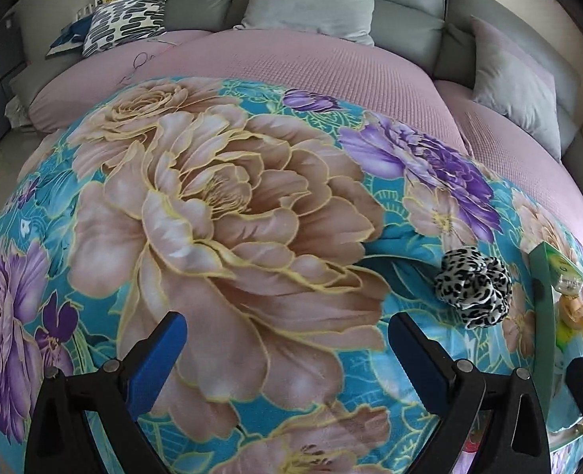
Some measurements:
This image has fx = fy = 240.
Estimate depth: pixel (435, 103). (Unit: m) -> 0.36 meters
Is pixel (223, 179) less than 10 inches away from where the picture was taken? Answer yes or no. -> Yes
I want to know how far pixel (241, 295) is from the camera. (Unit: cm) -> 14 centimeters
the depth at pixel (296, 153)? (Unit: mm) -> 213 millimeters
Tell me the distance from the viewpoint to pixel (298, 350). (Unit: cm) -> 13 centimeters
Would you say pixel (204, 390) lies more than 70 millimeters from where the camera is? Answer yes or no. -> Yes
